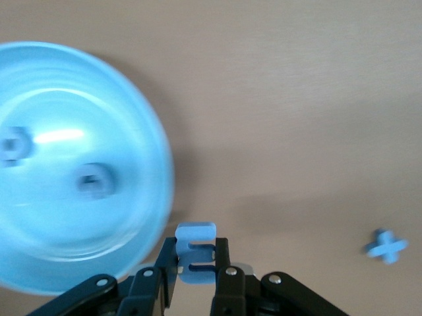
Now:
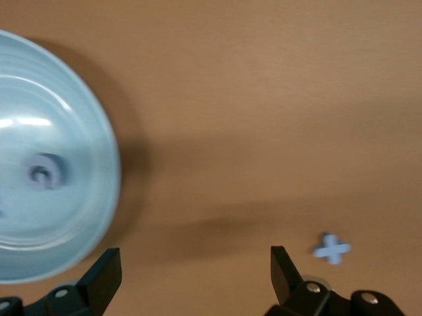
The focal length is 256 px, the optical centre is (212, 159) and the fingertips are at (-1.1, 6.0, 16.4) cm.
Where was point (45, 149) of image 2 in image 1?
[95, 158]
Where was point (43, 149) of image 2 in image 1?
[92, 158]
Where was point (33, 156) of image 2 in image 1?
[83, 165]
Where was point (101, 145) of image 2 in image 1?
[151, 150]
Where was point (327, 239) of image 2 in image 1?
[382, 236]
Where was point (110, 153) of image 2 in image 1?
[160, 158]
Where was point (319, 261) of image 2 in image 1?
[374, 260]
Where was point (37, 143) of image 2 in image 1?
[86, 153]
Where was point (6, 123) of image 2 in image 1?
[53, 135]
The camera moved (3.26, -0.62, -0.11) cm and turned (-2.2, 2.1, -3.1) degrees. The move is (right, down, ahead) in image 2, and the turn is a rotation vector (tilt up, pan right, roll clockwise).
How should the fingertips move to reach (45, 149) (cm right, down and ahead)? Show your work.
Match in image 1: (95, 158)
Lens distortion: small
With the camera's turn undone = (95, 158) rotated by (2.2, -2.1, 3.1) degrees = (84, 141)
Disparity in x = 84 - 45 = 39 px
Pixels from centre = 84 - 212 = -128 px
Depth = (focal length · move right - pixels from centre · move ahead) / disparity = (256 · 3.26 - (-128) · (-0.11)) / 39 = (834.56 - 14.08) / 39 = 820.48 / 39 = 21.0 cm
Right of the camera = (x - centre x) · depth / focal length = (45 - 212) · 21.0 / 256 = -13.7 cm
Down from the camera = (y - centre y) · depth / focal length = (149 - 159) · 21.0 / 256 = -0.8 cm
From the fingertips = (right, down, depth) - fingertips = (-13.7, -0.8, 21.0) - (-1.1, 6.0, 16.4) = (-12.6, -6.8, 4.6) cm
Between the fingers? no
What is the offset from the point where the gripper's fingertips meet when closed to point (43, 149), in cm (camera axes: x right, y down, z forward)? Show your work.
Match in image 1: (92, 158)
Lens distortion: small
With the camera's turn undone = (92, 158) rotated by (2.2, -2.1, 3.1) degrees = (81, 141)
Disparity in x = 81 - 43 = 38 px
Pixels from centre = 81 - 212 = -131 px
Depth = (focal length · move right - pixels from centre · move ahead) / disparity = (256 · 3.26 - (-131) · (-0.11)) / 38 = (834.56 - 14.41) / 38 = 820.15 / 38 = 21.6 cm
Right of the camera ≈ -14.5 cm
Down from the camera ≈ -0.9 cm
From the fingertips = (right, down, depth) - fingertips = (-14.5, -0.9, 21.6) - (-1.1, 6.0, 16.4) = (-13.4, -6.9, 5.2) cm
Between the fingers? no
